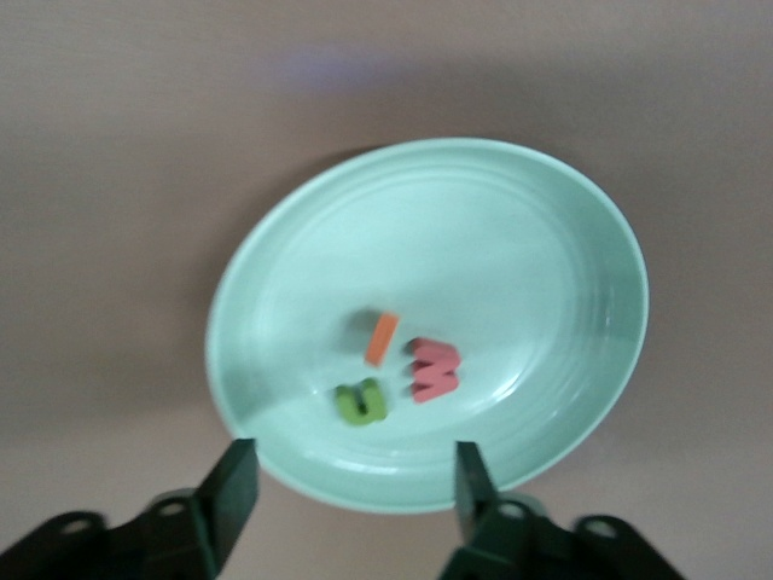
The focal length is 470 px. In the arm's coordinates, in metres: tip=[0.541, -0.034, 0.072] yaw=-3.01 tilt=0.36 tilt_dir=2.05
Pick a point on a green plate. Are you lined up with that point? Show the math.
Green plate: pixel (580, 254)
Where the gripper would land: (346, 351)
Offset right in the image ≈ 0.108 m
Offset up in the image ≈ 0.046 m
Image right, in the arm's axes = (cos(yaw), sin(yaw)) = (cos(-3.01), sin(-3.01)) = (-0.991, -0.131)
Image up, in the arm's axes = (-sin(yaw), cos(yaw)) = (0.131, -0.991)
Move = offset right × image right + offset up × image up = 0.108 × (-0.991, -0.131) + 0.046 × (0.131, -0.991) = (-0.101, -0.060) m
New position = tip + move = (0.541, -0.034) + (-0.101, -0.060) = (0.440, -0.094) m
Length of the move = √((-0.101)² + (-0.060)²) = 0.117 m
Lined up (within 0.02 m)? 0.117 ≥ 0.02, so no
